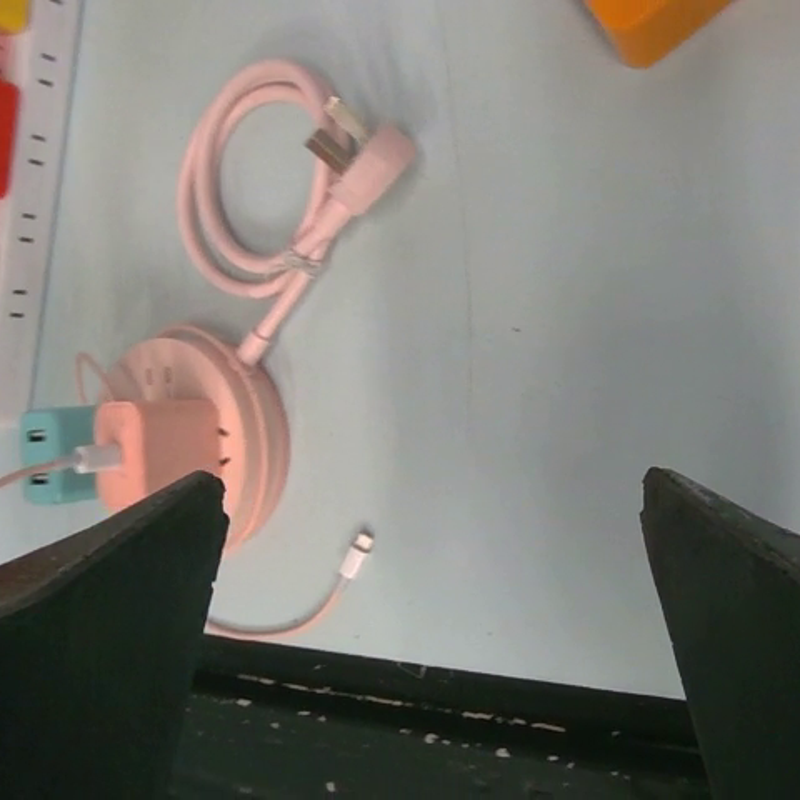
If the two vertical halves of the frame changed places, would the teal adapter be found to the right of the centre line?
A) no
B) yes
B

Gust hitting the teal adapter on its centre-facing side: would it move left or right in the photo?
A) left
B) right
A

